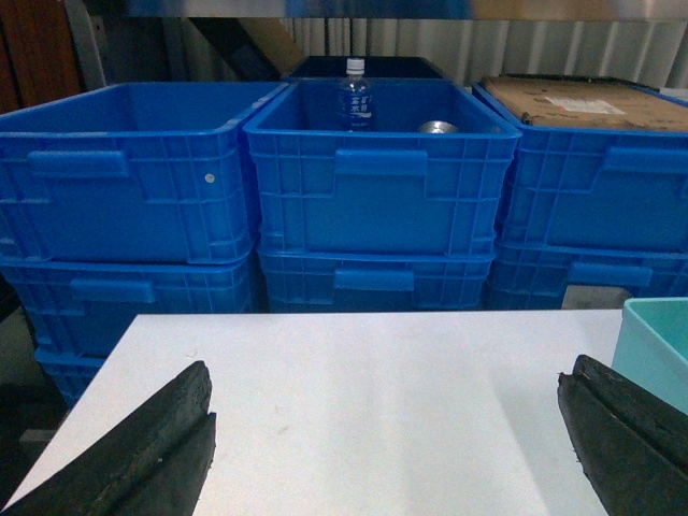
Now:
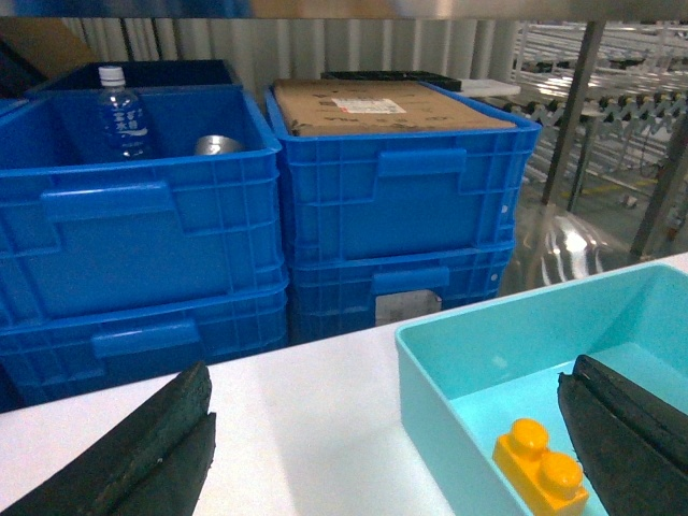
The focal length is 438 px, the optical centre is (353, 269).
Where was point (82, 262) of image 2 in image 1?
[343, 209]
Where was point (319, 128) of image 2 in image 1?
[551, 120]
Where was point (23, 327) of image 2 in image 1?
[289, 254]
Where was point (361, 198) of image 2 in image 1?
[579, 188]
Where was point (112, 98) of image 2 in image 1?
[351, 84]
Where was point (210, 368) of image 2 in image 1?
[423, 314]
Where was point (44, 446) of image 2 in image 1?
[305, 342]
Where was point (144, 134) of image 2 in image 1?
[369, 117]
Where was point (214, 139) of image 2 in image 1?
[438, 124]
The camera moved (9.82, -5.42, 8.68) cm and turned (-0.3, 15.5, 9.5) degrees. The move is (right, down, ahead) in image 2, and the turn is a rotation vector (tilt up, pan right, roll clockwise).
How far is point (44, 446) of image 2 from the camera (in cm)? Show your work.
Same point in image 1: (305, 342)
Lens distortion: small
Without the rotation = (305, 342) rotated by (0.3, -15.5, -9.5) degrees = (193, 362)
Parallax in x = 193 - 44 = 149 px
Pixels from centre = 193 - 353 = -160 px
Depth = (focal length * move right - pixels from centre * move ahead) / parallax = (438 * 9.82 - (-160) * 8.68) / 149 = (4301.16 - (-1388.8)) / 149 = 5689.96 / 149 = 38.2 cm
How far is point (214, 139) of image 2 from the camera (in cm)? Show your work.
Same point in image 1: (438, 124)
Lens distortion: small
Without the rotation = (438, 124) rotated by (0.3, -15.5, -9.5) degrees = (294, 120)
Parallax in x = 294 - 214 = 80 px
Pixels from centre = 294 - 353 = -59 px
Depth = (focal length * move right - pixels from centre * move ahead) / parallax = (438 * 9.82 - (-59) * 8.68) / 80 = (4301.16 - (-512.12)) / 80 = 4813.28 / 80 = 60.2 cm
